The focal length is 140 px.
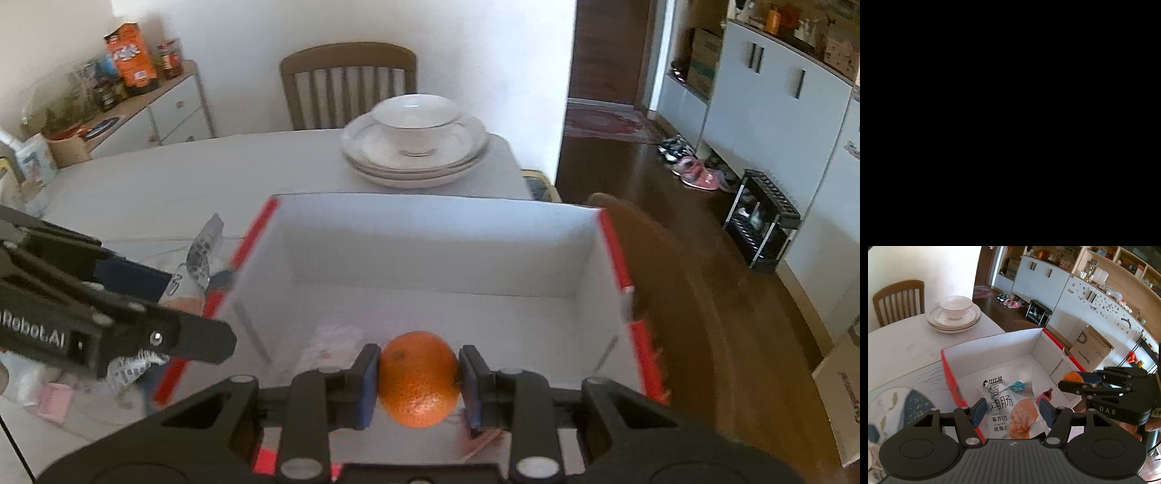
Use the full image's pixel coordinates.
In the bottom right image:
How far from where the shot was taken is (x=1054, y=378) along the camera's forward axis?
396 mm

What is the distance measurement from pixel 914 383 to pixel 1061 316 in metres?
1.964

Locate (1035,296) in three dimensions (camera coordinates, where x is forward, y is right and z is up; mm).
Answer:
(2023, 365, 1175)

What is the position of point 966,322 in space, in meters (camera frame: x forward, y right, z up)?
(0.425, -0.158, 0.155)

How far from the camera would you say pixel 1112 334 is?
4.376ft

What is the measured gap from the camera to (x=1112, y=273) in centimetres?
115.8

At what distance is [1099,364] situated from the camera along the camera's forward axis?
4.768 ft

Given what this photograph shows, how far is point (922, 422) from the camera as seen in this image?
7.3cm

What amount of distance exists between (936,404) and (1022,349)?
277mm

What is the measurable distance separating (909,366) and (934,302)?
98.1 centimetres

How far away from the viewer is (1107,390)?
0.454ft

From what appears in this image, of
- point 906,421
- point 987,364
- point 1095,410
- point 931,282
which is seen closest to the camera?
point 1095,410

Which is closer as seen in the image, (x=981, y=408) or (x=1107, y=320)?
(x=981, y=408)

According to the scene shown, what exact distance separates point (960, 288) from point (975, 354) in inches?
43.40

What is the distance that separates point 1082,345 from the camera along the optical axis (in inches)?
61.36

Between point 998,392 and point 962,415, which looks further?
point 998,392

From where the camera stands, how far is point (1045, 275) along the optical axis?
1.703m
